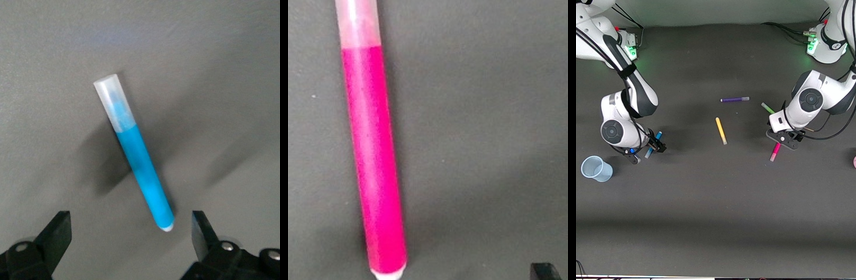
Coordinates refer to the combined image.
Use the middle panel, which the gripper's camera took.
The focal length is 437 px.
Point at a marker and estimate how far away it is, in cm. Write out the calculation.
Pixel: (372, 155)
Edges: (349, 117), (389, 112)
Span in pixels = √((389 − 349)² + (117 − 112)²) = 40 px
Real span ≈ 1.6 cm
Depth = focal length × real span / span in pixels = 437 × 1.6 / 40 = 17.5 cm
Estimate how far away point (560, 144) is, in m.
0.188
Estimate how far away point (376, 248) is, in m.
0.178
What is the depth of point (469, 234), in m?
0.193
